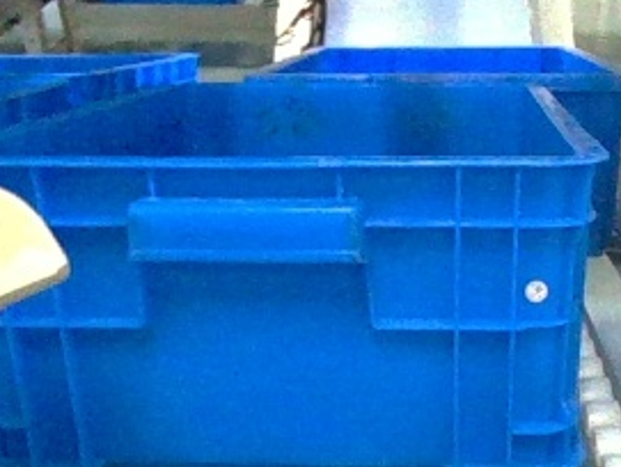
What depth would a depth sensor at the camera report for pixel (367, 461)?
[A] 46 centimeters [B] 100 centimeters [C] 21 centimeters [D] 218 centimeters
A
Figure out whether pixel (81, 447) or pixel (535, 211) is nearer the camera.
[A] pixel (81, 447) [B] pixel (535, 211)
B
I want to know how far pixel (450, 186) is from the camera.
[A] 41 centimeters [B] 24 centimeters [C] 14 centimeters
A
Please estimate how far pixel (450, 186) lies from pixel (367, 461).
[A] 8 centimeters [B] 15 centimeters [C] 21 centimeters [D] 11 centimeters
B
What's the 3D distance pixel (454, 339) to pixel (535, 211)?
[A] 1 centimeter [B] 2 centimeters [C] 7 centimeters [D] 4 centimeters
C
